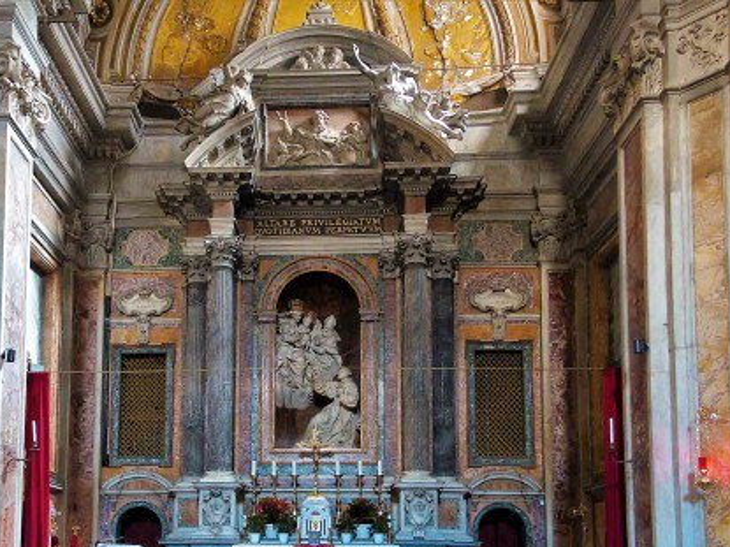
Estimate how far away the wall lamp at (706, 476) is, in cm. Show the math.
Edge pixels: (704, 456), (704, 496)
Real size: about 39.4 cm
Apparent size = 496 - 456 = 40 px
Focal length: about 1290 px
Distance = focal length * real size / apparent size = 1290 * 39.4 / 40 = 1270.7 cm
